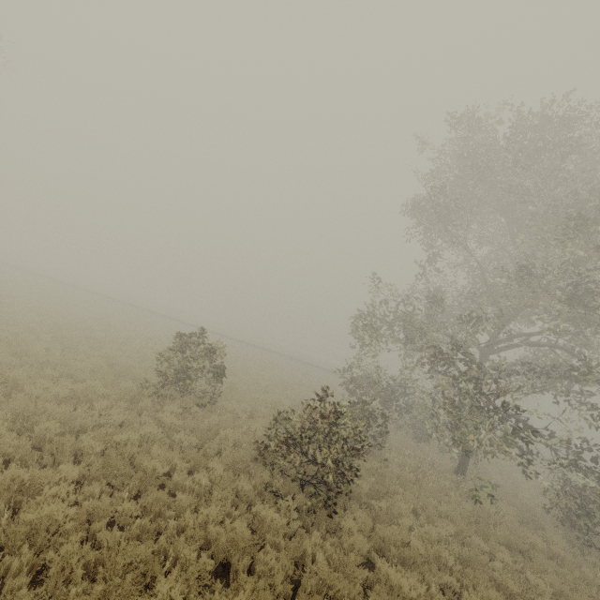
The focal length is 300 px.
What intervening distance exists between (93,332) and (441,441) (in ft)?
62.3

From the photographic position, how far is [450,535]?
965 cm

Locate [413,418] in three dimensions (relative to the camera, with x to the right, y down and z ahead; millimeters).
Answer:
(7813, 8135, 20578)

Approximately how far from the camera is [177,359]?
12.1m

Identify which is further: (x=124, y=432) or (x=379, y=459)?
(x=379, y=459)

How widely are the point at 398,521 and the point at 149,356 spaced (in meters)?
15.0

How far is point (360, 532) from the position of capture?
778cm

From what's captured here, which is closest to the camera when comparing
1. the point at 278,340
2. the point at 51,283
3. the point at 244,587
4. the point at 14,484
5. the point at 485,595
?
the point at 244,587

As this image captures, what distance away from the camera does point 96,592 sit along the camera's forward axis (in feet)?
13.4

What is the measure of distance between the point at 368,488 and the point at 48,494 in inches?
366

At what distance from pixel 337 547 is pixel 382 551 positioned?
2.16 metres

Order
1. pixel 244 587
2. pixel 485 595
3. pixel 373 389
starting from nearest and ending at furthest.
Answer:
pixel 244 587 → pixel 485 595 → pixel 373 389

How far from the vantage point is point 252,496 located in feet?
24.8

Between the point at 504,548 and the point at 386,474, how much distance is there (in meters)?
3.96

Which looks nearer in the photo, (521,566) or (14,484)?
(14,484)

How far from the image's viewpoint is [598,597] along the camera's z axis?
28.0ft

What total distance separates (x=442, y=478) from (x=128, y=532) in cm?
1390

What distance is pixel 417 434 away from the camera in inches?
782

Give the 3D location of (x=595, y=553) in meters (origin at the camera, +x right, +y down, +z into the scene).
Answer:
(10.97, 9.40, 11.12)

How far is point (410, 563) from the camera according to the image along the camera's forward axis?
715 cm

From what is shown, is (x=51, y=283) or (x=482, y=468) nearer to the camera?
(x=482, y=468)

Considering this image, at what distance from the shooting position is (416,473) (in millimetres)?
13664
